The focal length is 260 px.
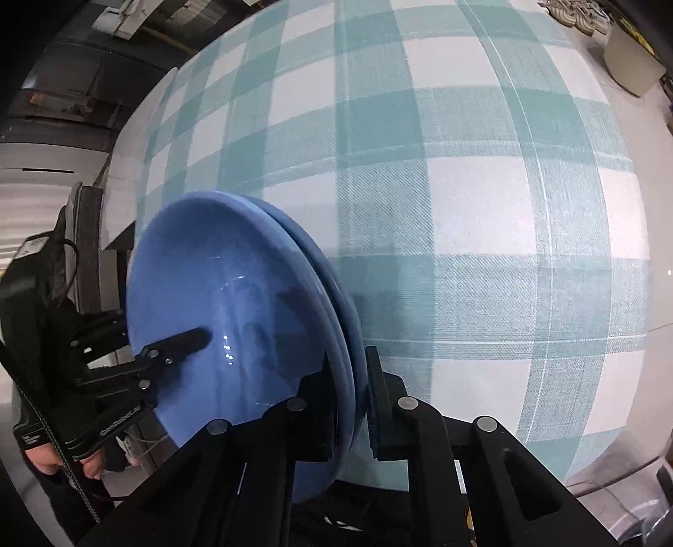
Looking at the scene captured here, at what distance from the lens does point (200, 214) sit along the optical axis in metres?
0.126

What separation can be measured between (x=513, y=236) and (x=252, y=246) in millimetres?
177

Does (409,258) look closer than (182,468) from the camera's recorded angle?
No

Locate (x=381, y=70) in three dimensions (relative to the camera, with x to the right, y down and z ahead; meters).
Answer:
(0.031, -0.206, 0.174)

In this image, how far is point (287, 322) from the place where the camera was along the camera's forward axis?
6.58 inches

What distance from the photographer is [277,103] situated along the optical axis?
0.217 meters

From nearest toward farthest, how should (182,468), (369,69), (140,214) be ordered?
(182,468)
(369,69)
(140,214)

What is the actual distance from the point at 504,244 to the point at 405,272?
3.01 inches

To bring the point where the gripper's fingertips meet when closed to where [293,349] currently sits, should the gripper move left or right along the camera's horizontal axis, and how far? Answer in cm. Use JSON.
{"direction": "left", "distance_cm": 3.7}

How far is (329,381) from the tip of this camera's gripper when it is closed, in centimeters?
4.0

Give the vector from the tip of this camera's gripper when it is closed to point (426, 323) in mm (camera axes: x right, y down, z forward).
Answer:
(56, -13, 53)

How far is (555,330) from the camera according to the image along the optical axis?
0.143 meters

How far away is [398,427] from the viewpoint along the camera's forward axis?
0.228 ft

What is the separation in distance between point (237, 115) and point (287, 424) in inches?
12.90

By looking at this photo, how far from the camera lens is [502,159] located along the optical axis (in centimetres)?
14.9

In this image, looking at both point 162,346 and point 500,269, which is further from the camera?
point 500,269

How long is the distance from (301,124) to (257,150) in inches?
2.20

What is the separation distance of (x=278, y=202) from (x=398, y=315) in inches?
5.74

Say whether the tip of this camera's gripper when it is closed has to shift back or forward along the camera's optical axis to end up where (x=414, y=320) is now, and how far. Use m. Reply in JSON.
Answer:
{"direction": "forward", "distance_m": 0.056}

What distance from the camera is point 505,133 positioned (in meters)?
0.144

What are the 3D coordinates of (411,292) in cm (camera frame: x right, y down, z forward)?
(4.6, 0.1, 18.4)

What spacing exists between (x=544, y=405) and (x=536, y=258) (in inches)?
4.58

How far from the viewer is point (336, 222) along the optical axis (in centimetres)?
20.2

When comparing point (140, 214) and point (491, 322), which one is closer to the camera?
point (491, 322)

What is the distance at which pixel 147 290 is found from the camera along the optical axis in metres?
0.137

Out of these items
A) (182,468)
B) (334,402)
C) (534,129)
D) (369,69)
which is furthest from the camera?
(369,69)

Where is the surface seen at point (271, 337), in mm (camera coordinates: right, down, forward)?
(-53, 32, 172)
